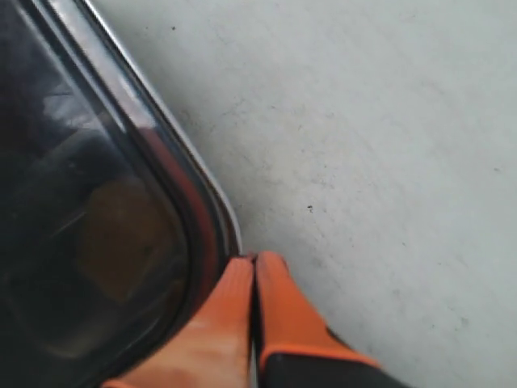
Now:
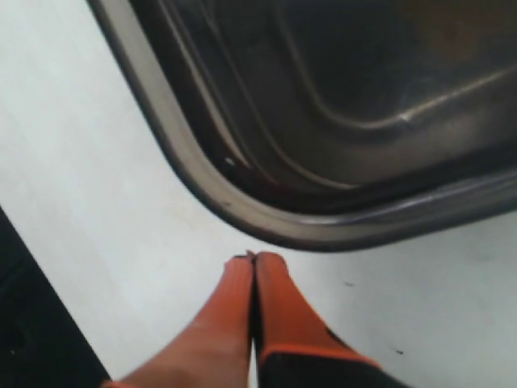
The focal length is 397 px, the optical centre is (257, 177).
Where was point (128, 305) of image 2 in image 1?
out of view
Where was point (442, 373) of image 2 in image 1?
out of view
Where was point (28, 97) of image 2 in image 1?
out of view
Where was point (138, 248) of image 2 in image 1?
out of view
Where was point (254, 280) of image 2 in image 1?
on the gripper
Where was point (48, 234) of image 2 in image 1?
out of view
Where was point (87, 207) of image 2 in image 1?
out of view
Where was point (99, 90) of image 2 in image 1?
out of view
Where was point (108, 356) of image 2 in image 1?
out of view
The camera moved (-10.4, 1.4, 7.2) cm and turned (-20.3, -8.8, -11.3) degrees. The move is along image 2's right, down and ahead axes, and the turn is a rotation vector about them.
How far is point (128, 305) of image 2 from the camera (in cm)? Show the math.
Match in image 1: out of view, so can't triangulate
Estimated depth ≈ 22.6 cm
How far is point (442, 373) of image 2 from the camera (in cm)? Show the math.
Match in image 1: out of view, so can't triangulate
Estimated depth ≈ 18.5 cm
